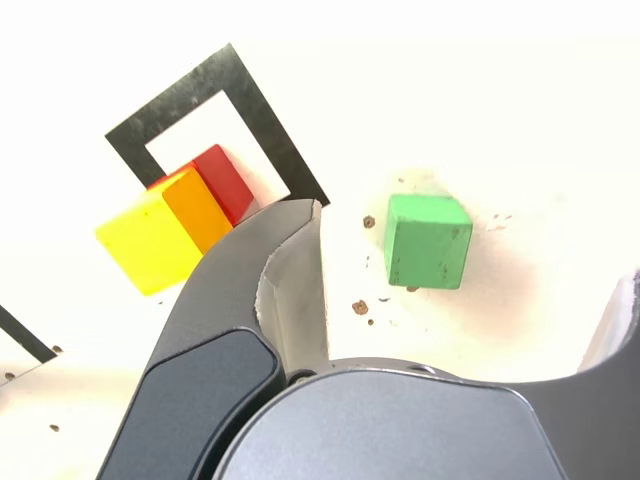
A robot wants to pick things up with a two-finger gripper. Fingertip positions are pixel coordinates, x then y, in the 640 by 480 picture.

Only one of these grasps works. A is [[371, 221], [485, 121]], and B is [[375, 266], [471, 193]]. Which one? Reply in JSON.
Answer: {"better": "B", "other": "slips"}

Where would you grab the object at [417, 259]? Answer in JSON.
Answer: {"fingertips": [[369, 229], [473, 235]]}

